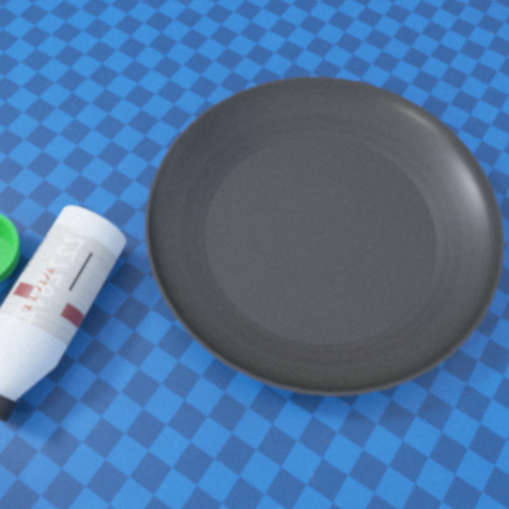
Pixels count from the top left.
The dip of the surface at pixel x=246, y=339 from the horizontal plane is 28 degrees.
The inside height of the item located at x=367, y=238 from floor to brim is 25 millimeters.
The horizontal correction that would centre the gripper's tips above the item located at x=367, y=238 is 202 millimeters.
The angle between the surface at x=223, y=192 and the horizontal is 1 degree.
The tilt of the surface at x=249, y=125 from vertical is 61 degrees.
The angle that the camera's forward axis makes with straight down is 25 degrees.
